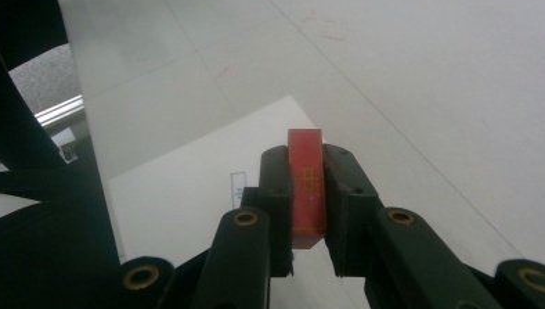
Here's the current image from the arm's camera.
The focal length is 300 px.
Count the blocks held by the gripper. There is one block in the gripper.
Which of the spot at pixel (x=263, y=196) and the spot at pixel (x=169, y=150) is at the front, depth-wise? The spot at pixel (x=263, y=196).
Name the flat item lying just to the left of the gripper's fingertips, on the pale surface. A white sheet, likely paper.
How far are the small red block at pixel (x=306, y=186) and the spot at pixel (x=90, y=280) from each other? 17.8 centimetres.
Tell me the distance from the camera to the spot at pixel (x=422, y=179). 18.8 centimetres.
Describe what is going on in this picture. A dark two-fingered gripper is holding a narrow red block above a pale surface. A white sheet with a small blue-outlined mark lies underneath, and thin lines and a few faint reddish marks show on the surface. Dark shapes fill the left edge of the view.
